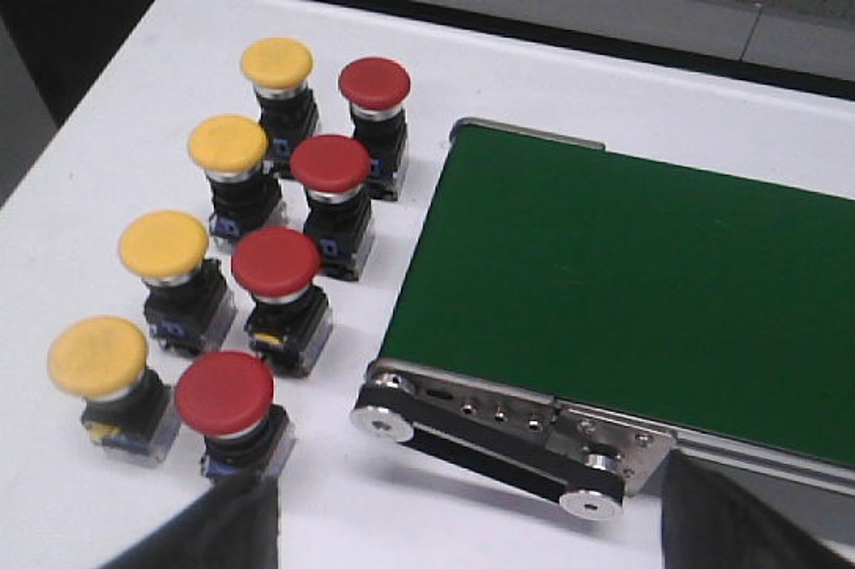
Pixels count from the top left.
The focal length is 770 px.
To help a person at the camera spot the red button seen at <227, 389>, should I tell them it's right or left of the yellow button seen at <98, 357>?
right

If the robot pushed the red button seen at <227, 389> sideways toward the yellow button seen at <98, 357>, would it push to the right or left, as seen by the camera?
left

